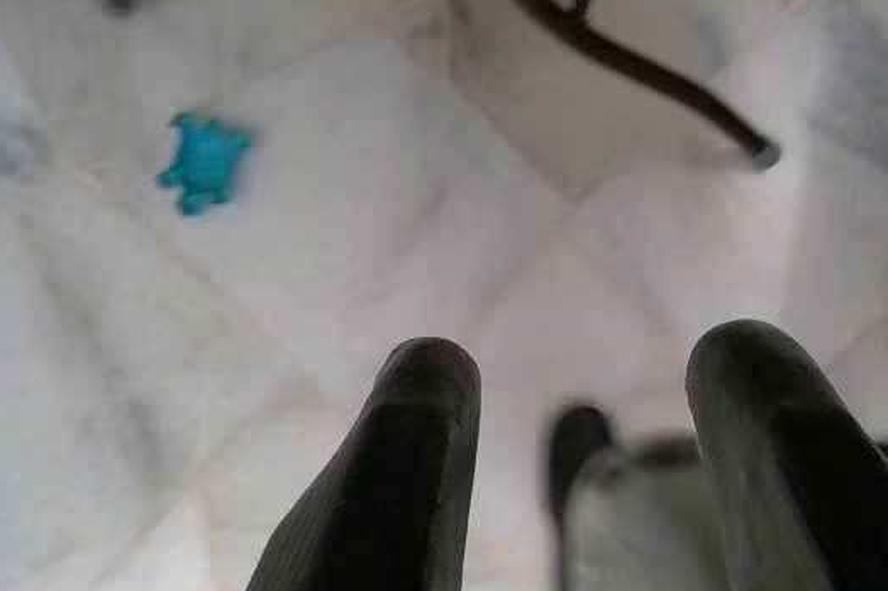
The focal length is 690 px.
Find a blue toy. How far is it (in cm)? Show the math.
Position in the image: (205, 160)
Endpoints: (181, 209), (216, 119)
Apparent size = √((216 − 181)² + (209 − 119)²) = 97 px
True size ≈ 9.0 cm
Distance = focal length × true size ÷ apparent size = 690 × 9.0 ÷ 97 = 64.0 cm
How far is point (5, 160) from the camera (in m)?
0.642
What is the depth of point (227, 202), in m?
0.639
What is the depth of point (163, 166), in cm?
63.9
